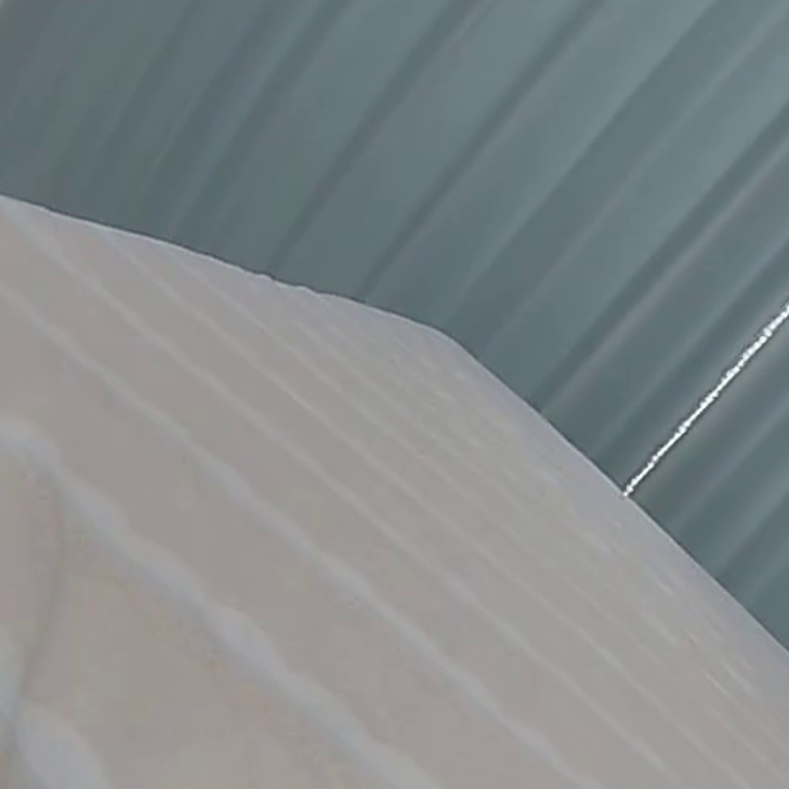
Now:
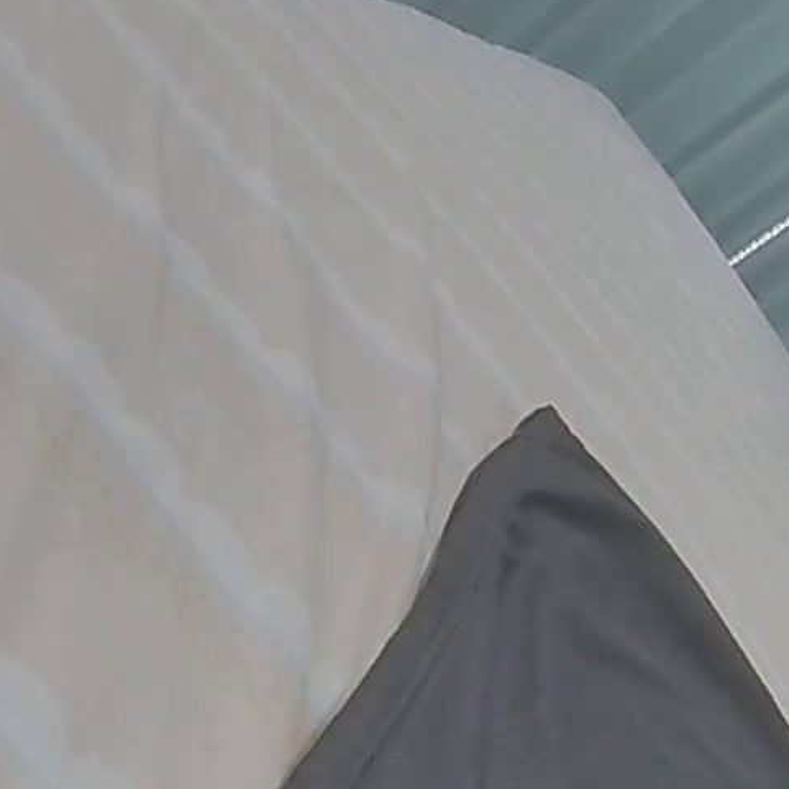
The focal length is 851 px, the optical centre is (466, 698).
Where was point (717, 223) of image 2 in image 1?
[603, 452]
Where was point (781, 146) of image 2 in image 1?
[654, 353]
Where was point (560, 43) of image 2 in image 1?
[390, 292]
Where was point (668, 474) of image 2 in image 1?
out of view
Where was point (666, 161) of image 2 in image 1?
[531, 397]
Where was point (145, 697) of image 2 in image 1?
out of view
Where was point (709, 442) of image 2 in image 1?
out of view
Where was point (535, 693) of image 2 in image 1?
out of view
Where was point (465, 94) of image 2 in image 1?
[231, 331]
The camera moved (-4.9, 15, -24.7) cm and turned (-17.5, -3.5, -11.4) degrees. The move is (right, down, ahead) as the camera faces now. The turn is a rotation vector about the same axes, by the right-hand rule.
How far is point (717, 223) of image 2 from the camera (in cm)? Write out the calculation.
In image 1: (603, 452)
Lens distortion: too large to triangulate
Depth ≈ 137.5 cm
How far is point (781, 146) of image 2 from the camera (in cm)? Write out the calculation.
In image 1: (654, 353)
Lens distortion: too large to triangulate
Depth ≈ 127.4 cm
